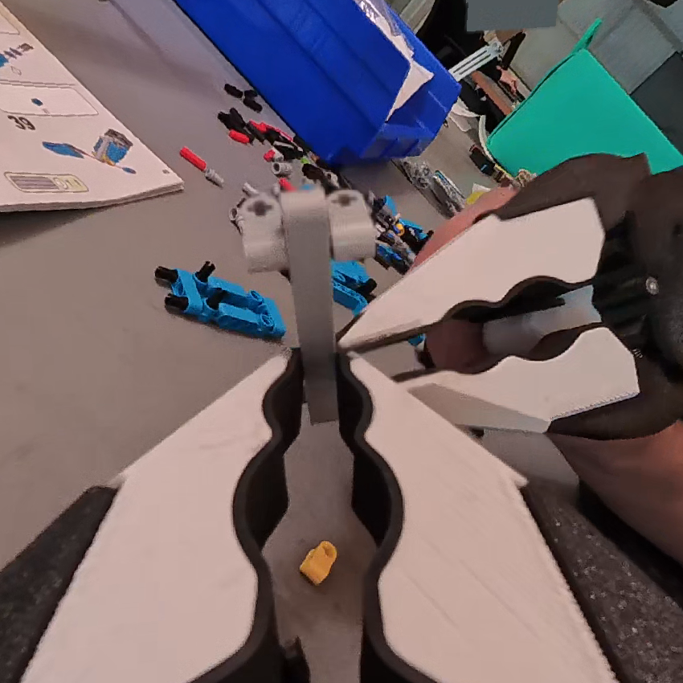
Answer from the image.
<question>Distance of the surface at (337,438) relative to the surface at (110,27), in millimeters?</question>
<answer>316</answer>
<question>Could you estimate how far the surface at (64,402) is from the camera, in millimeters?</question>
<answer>201</answer>
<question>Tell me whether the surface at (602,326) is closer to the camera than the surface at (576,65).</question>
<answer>yes</answer>
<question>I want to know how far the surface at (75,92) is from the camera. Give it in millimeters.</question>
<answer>340</answer>
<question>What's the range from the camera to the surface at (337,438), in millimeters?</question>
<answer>294</answer>
